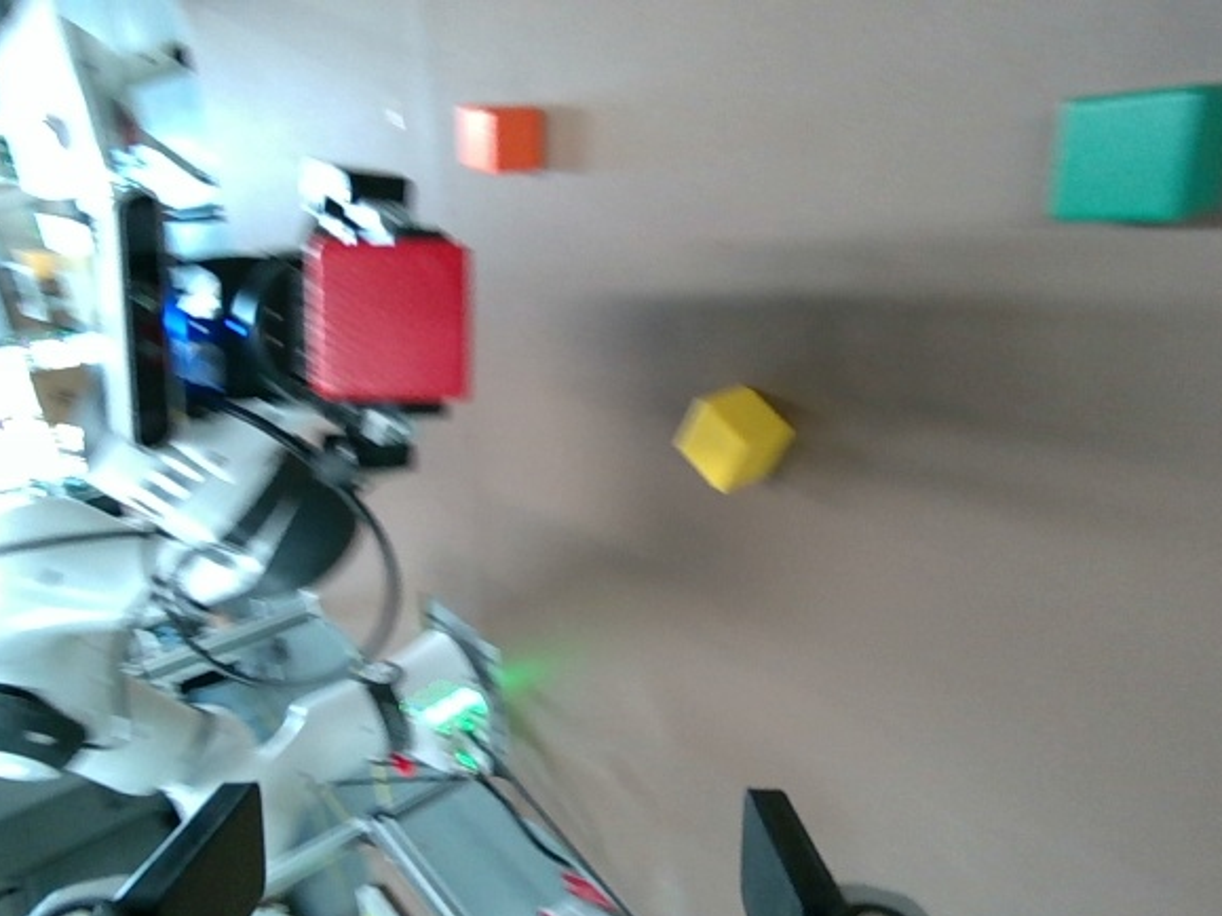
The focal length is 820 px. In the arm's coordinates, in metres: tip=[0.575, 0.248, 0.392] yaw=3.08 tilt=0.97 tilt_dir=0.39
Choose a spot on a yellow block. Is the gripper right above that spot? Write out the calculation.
Yellow block: at (731, 437)
Going straight down, the gripper lands at: (1210, 390)
Offset right in the picture ≈ -0.243 m
Offset up in the picture ≈ -0.090 m
Picture right, in the arm's axes = (cos(yaw), sin(yaw)) = (cos(3.08), sin(3.08)) = (-0.998, 0.062)
Picture up, in the arm's axes = (-sin(yaw), cos(yaw)) = (-0.062, -0.998)
Move = offset right × picture right + offset up × picture up = -0.243 × (-0.998, 0.062) + (-0.090) × (-0.062, -0.998) = (0.248, 0.075) m
New position = tip + move = (0.575, 0.248) + (0.248, 0.075) = (0.823, 0.323) m
Distance to move = √(0.248² + 0.075²) = 0.259 m
Lined up (within 0.02 m)? 0.259 ≥ 0.02, so no
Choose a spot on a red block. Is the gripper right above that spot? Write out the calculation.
Red block: at (387, 317)
Going straight down, the gripper lands at: (1210, 390)
Offset right in the picture ≈ -0.143 m
Offset up in the picture ≈ 0.062 m
Picture right, in the arm's axes = (cos(yaw), sin(yaw)) = (cos(3.08), sin(3.08)) = (-0.998, 0.062)
Picture up, in the arm's axes = (-sin(yaw), cos(yaw)) = (-0.062, -0.998)
Move = offset right × picture right + offset up × picture up = -0.143 × (-0.998, 0.062) + 0.062 × (-0.062, -0.998) = (0.139, -0.071) m
New position = tip + move = (0.575, 0.248) + (0.139, -0.071) = (0.714, 0.177) m
Distance to move = √(0.139² + (-0.071)²) = 0.156 m
Lined up (within 0.02 m)? 0.156 ≥ 0.02, so no
